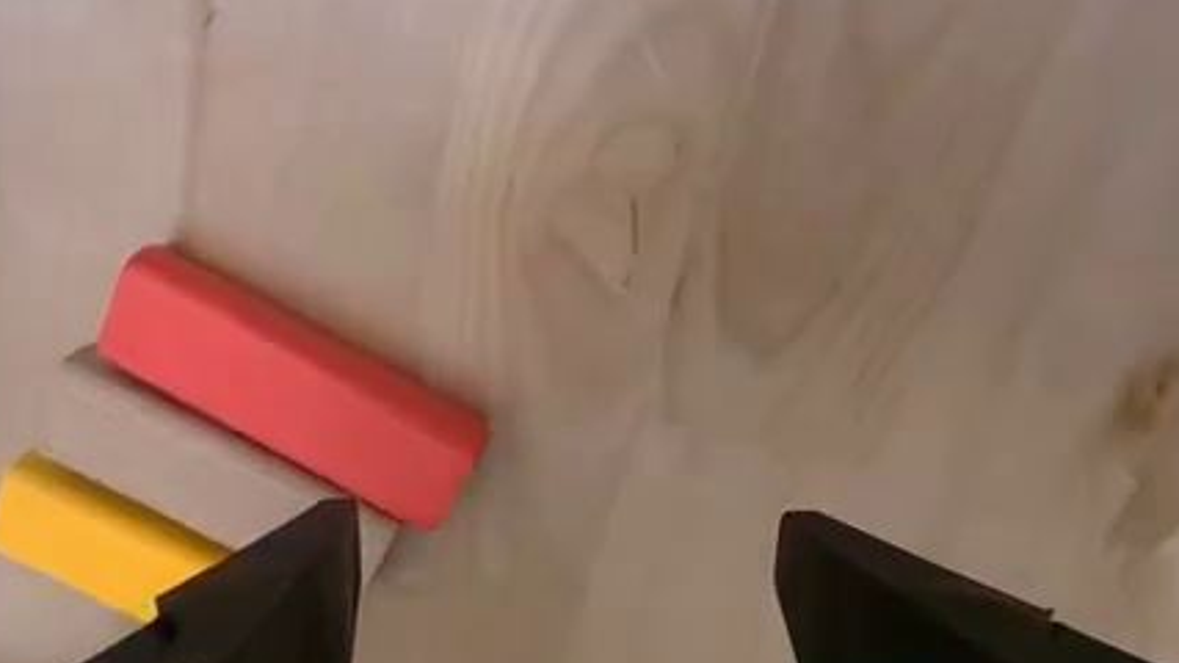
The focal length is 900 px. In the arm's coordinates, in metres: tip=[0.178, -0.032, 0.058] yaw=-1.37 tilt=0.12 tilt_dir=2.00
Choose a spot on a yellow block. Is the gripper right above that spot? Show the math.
Yellow block: pixel (73, 531)
Going straight down, the gripper lands at: (595, 364)
Offset right in the picture ≈ -0.113 m
Offset up in the picture ≈ -0.038 m
Picture right, in the arm's axes = (cos(yaw), sin(yaw)) = (cos(-1.37), sin(-1.37)) = (0.199, -0.980)
Picture up, in the arm's axes = (-sin(yaw), cos(yaw)) = (0.980, 0.199)
Move = offset right × picture right + offset up × picture up = -0.113 × (0.199, -0.980) + (-0.038) × (0.980, 0.199) = (-0.060, 0.103) m
New position = tip + move = (0.178, -0.032) + (-0.060, 0.103) = (0.118, 0.071) m
Distance to move = √((-0.060)² + 0.103²) = 0.119 m
Lined up (within 0.02 m)? 0.119 ≥ 0.02, so no
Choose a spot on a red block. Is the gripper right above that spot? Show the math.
Red block: pixel (258, 368)
Going straight down, the gripper lands at: (595, 364)
Offset right in the picture ≈ -0.066 m
Offset up in the picture ≈ 0.002 m
Picture right, in the arm's axes = (cos(yaw), sin(yaw)) = (cos(-1.37), sin(-1.37)) = (0.199, -0.980)
Picture up, in the arm's axes = (-sin(yaw), cos(yaw)) = (0.980, 0.199)
Move = offset right × picture right + offset up × picture up = -0.066 × (0.199, -0.980) + 0.002 × (0.980, 0.199) = (-0.011, 0.065) m
New position = tip + move = (0.178, -0.032) + (-0.011, 0.065) = (0.167, 0.033) m
Distance to move = √((-0.011)² + 0.065²) = 0.066 m
Lined up (within 0.02 m)? 0.066 ≥ 0.02, so no
